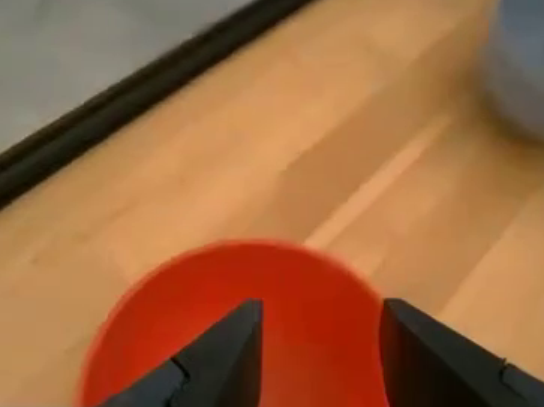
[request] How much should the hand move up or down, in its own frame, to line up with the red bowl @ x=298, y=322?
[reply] down: 8.2 cm
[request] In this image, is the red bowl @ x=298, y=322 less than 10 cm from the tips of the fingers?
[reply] nope
